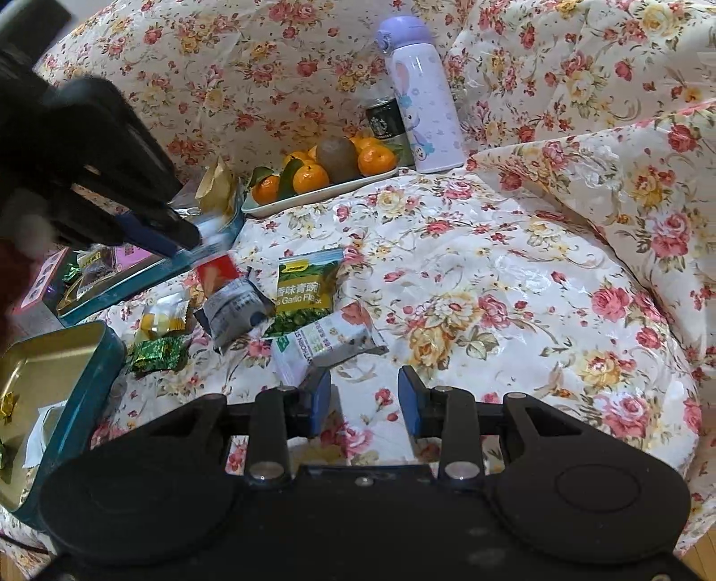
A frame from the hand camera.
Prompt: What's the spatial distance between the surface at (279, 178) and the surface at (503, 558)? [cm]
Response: 39.0

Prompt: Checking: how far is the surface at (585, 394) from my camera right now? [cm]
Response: 13.3

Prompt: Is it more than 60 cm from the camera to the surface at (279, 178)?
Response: no

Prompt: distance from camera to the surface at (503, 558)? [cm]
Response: 3.4

